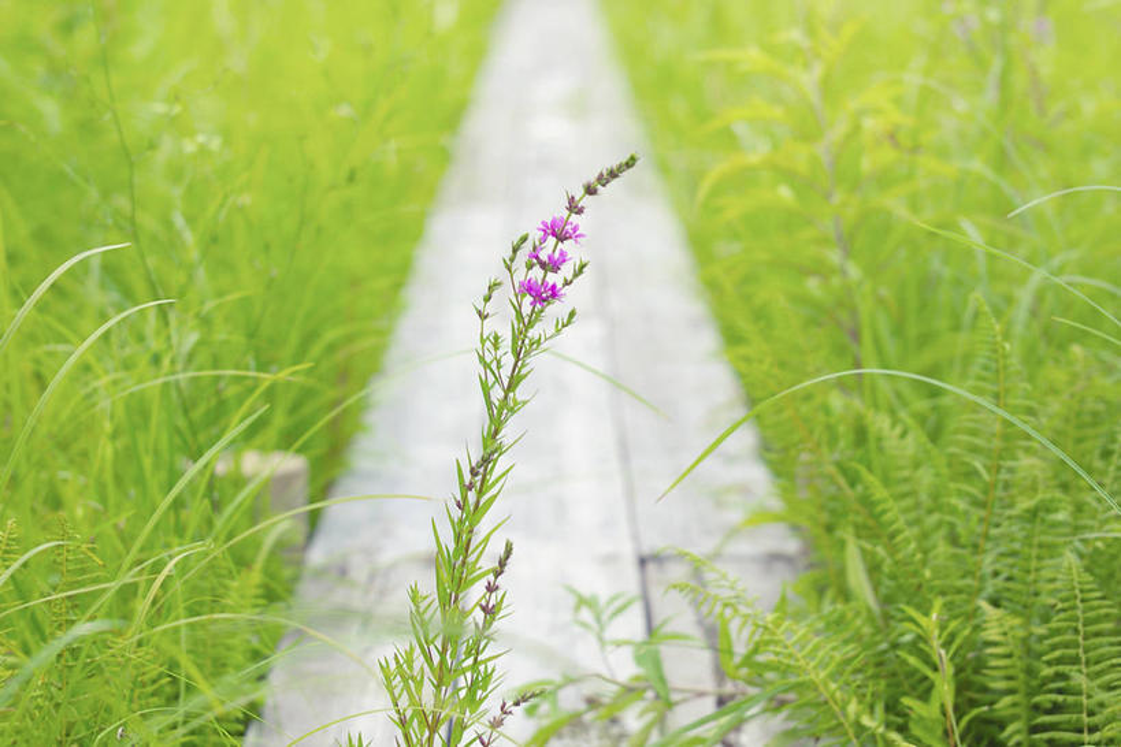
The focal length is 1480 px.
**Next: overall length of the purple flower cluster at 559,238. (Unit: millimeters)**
about 120 mm

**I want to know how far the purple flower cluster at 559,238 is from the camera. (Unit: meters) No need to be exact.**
about 0.98 m

